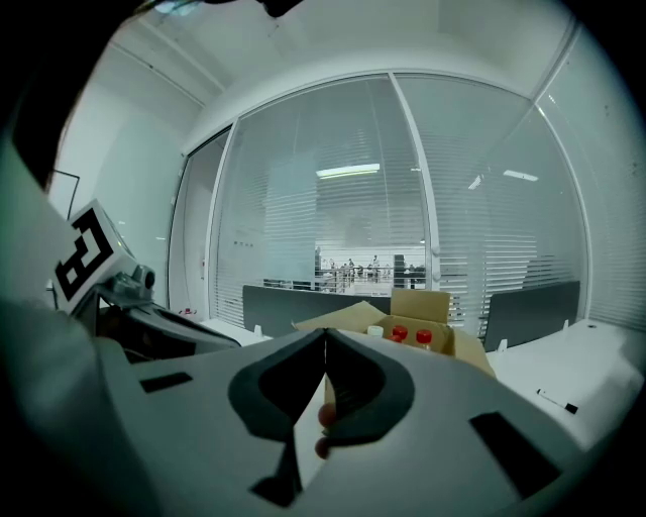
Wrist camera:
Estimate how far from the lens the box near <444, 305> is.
33.4cm
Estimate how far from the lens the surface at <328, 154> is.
69.7cm
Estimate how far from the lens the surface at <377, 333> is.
28.3cm
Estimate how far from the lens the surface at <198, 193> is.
172.0cm
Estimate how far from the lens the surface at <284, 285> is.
74.2cm
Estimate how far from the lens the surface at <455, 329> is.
28.8cm
